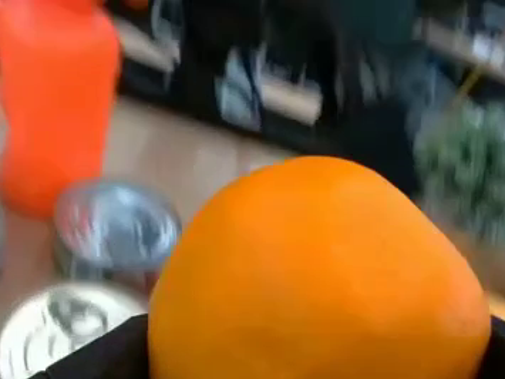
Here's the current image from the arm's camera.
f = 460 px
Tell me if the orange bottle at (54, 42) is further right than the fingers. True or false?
False.
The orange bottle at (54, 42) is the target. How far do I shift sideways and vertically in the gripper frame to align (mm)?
126 mm to the left; 76 mm up.
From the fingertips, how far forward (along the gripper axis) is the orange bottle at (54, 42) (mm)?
181 mm.
